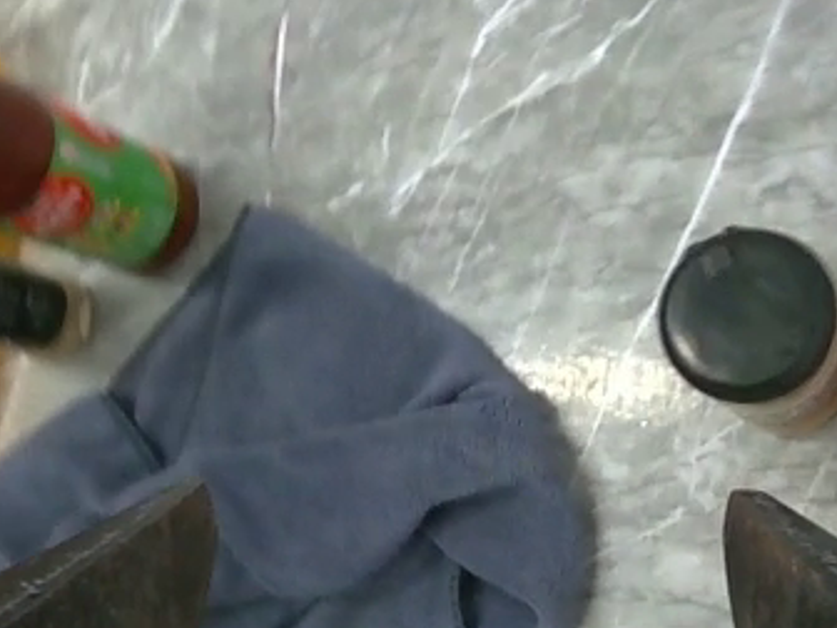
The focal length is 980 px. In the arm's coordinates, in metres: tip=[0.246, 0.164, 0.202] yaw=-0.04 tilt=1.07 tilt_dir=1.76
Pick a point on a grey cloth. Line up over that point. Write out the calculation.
Grey cloth: at (397, 594)
Going straight down, the gripper lands at: (713, 525)
Offset right in the image ≈ -0.111 m
Offset up in the image ≈ -0.023 m
Image right, in the arm's axes = (cos(yaw), sin(yaw)) = (cos(-0.04), sin(-0.04)) = (0.999, -0.040)
Image up, in the arm's axes = (-sin(yaw), cos(yaw)) = (0.040, 0.999)
Move = offset right · image right + offset up · image up = -0.111 · (0.999, -0.040) + (-0.023) · (0.040, 0.999) = (-0.112, -0.019) m
Target = tip + move = (0.246, 0.164) + (-0.112, -0.019) = (0.134, 0.145) m
Length of the move = √((-0.112)² + (-0.019)²) = 0.114 m
Lined up before moving (within 0.02 m)? 0.114 ≥ 0.02, so no
